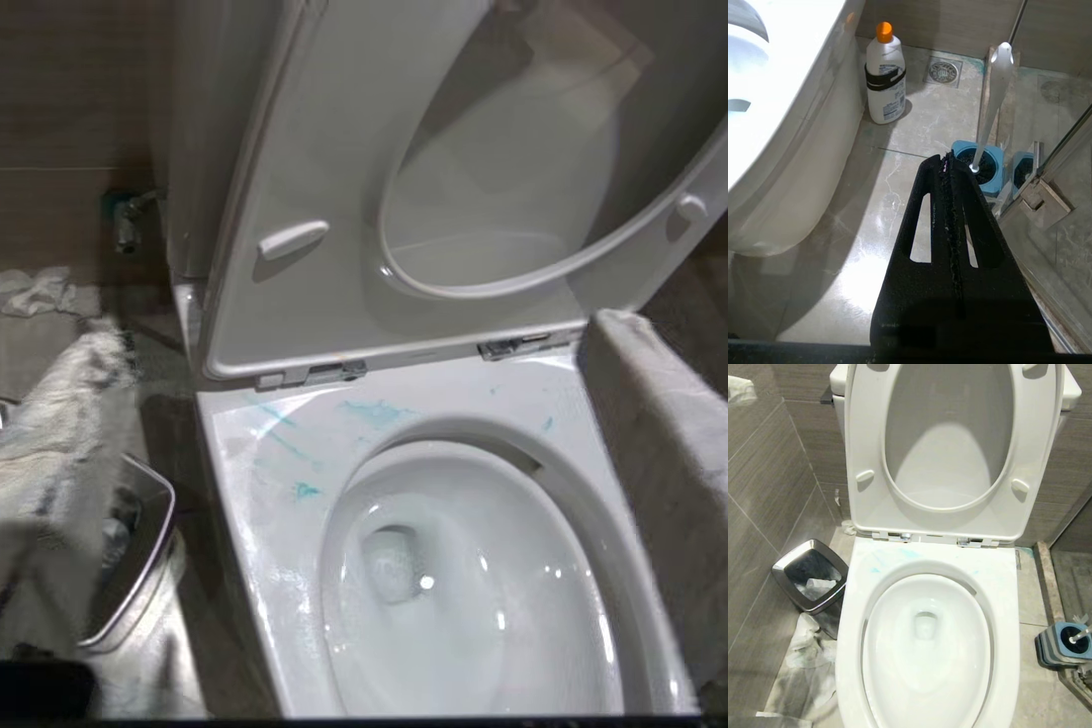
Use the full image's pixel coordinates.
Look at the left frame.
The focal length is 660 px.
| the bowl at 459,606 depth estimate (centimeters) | 69.1 |
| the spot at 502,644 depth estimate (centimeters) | 66.3 |
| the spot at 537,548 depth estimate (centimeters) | 66.3 |
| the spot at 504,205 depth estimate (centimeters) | 46.9 |
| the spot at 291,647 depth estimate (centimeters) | 47.6 |
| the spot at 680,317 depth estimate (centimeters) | 122.5 |
